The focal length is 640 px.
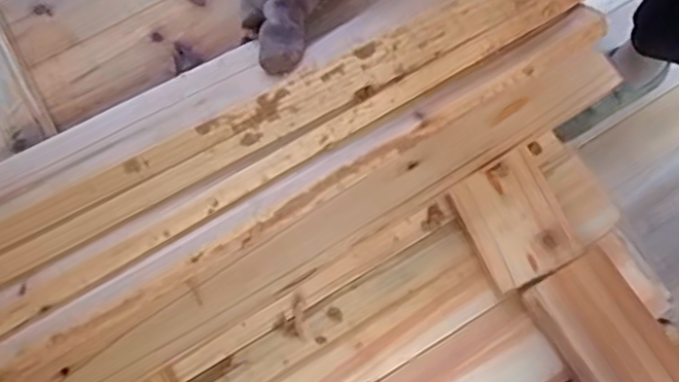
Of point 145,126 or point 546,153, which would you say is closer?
point 145,126

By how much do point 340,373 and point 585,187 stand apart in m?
0.239

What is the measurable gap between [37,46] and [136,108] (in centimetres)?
15.7

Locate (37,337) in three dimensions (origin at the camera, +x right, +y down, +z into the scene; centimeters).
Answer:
(-18.8, 9.1, 40.5)

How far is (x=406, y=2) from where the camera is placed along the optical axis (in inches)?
17.03

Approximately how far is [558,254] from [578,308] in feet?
0.133

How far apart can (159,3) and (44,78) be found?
11.3 centimetres

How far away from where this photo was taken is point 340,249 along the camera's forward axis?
17.69 inches

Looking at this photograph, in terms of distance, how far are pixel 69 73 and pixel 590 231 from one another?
43.9 cm

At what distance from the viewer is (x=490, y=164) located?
0.478m

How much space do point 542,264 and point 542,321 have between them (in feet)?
0.136

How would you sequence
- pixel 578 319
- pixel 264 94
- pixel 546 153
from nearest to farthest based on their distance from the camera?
1. pixel 264 94
2. pixel 578 319
3. pixel 546 153

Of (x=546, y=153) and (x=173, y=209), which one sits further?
(x=546, y=153)

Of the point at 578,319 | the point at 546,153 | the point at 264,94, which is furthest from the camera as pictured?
the point at 546,153

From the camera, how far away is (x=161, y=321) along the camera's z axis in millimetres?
441

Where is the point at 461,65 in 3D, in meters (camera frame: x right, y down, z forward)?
(0.087, -0.089, 0.446)

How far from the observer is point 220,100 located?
41.8 cm

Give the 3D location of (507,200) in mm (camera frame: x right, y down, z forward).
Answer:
(128, 7, 478)

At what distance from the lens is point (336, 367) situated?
0.467m

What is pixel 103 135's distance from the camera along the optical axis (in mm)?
436

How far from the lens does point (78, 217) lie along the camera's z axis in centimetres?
41.8

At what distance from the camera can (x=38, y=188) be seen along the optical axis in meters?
0.418
